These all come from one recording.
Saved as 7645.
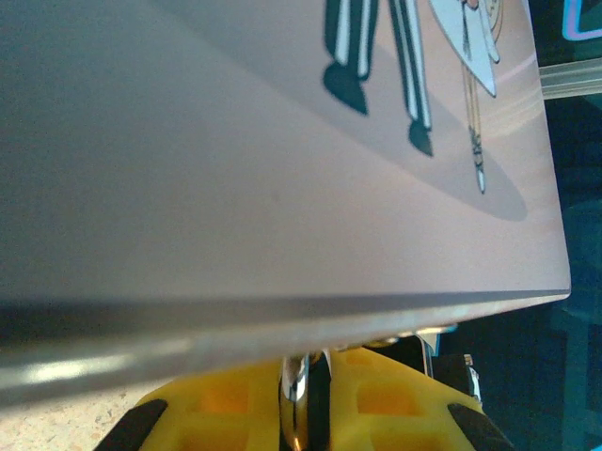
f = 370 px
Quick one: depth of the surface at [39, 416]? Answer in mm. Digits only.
118
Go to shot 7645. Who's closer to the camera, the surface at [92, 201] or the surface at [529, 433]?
surface at [92, 201]
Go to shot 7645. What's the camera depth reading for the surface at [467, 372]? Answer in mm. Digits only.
184
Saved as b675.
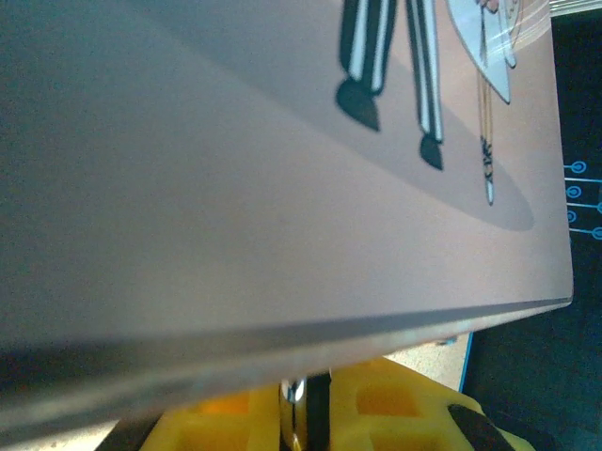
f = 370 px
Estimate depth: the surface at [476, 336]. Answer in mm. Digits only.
599
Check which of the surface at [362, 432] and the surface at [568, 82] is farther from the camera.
surface at [568, 82]
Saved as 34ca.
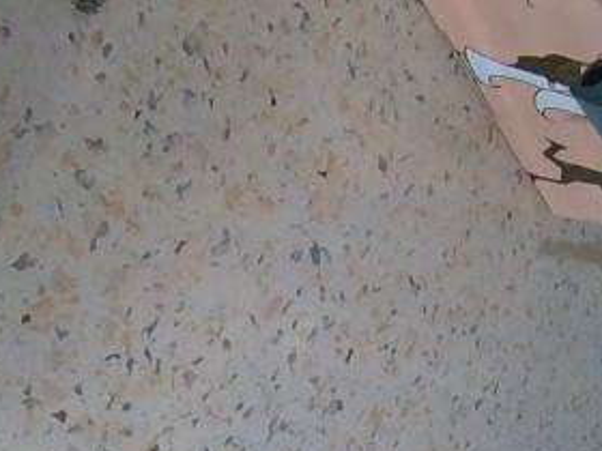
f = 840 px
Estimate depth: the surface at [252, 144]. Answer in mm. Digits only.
150
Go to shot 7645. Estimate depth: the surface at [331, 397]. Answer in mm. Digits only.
64
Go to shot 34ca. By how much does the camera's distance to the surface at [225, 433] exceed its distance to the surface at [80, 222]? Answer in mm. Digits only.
34
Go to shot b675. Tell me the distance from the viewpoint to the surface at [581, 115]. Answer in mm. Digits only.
530
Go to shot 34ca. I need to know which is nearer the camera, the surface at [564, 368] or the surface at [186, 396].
surface at [186, 396]
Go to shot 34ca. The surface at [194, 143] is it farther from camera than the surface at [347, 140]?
nope
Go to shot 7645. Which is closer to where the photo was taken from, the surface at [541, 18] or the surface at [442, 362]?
surface at [442, 362]
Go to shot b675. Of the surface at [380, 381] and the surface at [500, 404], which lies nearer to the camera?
surface at [380, 381]
